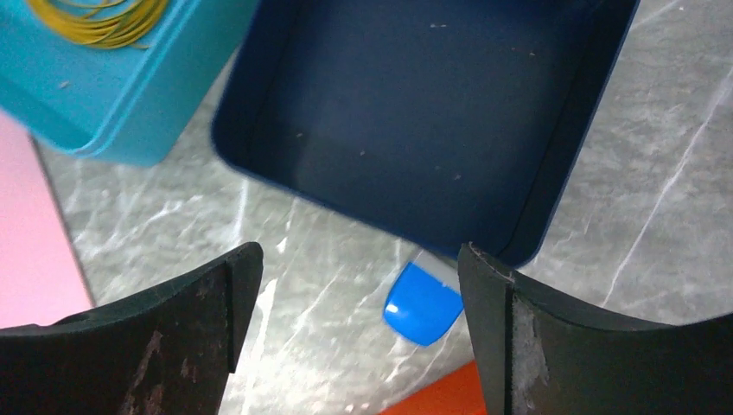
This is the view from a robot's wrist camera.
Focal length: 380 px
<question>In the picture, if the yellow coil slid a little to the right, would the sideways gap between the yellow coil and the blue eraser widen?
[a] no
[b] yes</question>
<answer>[a] no</answer>
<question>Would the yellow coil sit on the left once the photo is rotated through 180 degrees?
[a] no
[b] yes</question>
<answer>[a] no</answer>
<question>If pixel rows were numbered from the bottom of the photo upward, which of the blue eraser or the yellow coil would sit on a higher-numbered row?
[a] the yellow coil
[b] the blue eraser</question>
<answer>[a] the yellow coil</answer>
